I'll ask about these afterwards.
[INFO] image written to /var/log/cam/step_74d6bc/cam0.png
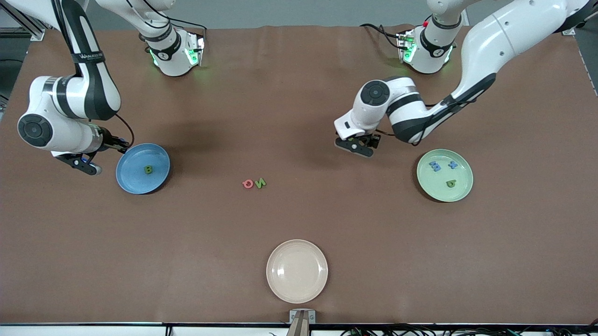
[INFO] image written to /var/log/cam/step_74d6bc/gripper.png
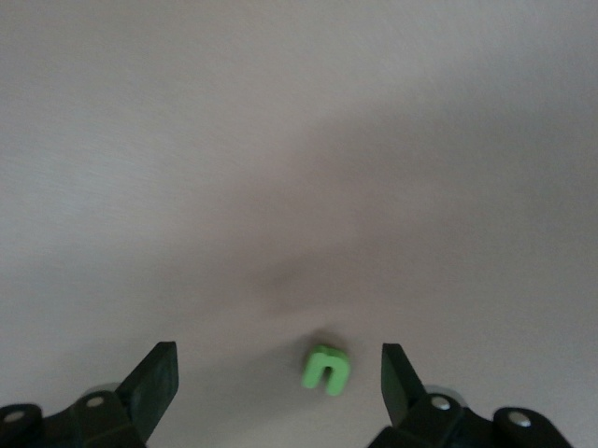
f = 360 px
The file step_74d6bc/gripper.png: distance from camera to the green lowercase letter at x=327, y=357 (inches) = 7.9
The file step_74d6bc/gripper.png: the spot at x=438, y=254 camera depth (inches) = 7.7
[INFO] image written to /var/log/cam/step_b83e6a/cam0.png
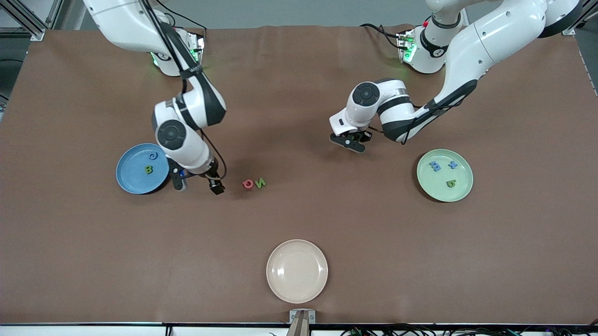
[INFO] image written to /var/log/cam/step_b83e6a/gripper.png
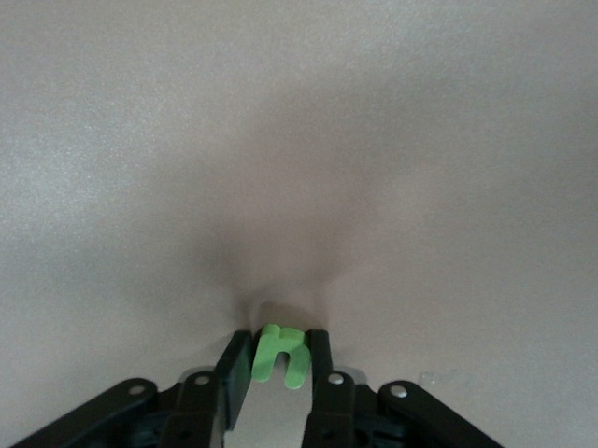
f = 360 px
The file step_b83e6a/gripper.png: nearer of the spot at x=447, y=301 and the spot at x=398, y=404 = spot at x=398, y=404
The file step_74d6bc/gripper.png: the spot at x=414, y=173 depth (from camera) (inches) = 7.3
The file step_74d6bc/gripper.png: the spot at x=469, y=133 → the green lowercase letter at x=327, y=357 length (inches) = 5.5
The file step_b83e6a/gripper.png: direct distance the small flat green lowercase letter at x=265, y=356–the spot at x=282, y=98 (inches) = 4.0
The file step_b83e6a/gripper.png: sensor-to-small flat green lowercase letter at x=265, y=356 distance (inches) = 5.8
